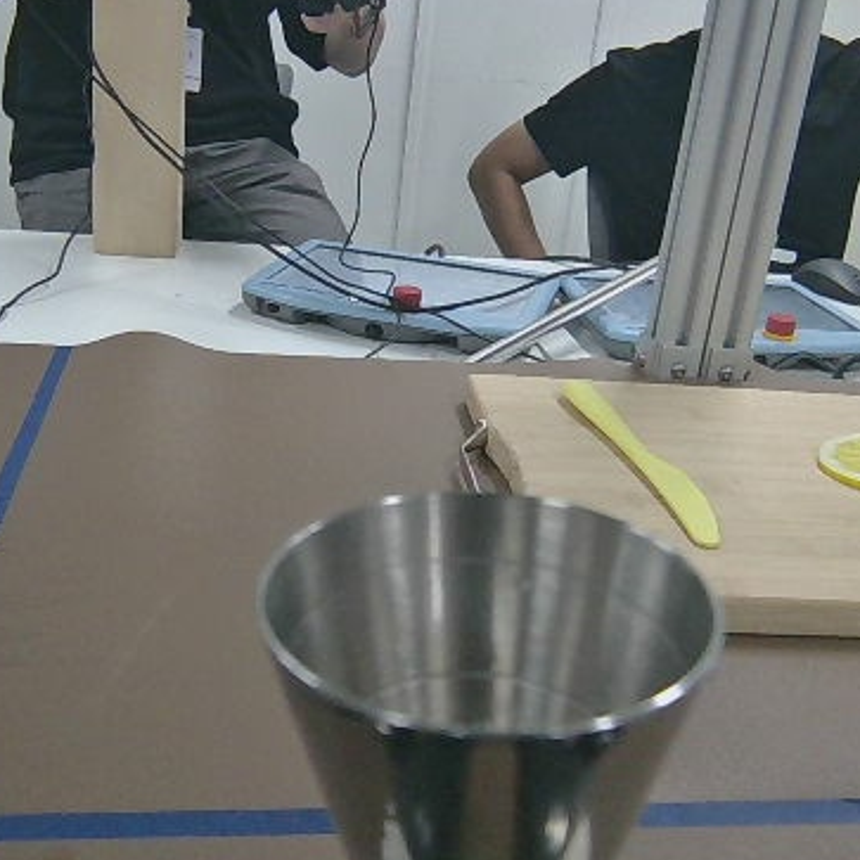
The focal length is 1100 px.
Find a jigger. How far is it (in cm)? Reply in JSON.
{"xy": [491, 657], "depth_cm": 21.2}
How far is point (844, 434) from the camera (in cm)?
60.7
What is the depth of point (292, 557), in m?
0.20
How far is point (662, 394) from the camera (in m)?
0.64
